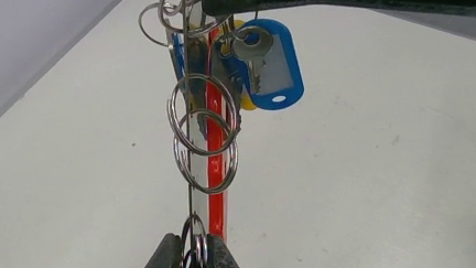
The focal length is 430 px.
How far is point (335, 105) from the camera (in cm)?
58.0
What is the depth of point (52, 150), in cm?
63.5
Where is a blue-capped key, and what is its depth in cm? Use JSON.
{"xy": [264, 47], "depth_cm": 11.8}
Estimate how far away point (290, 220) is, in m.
0.512
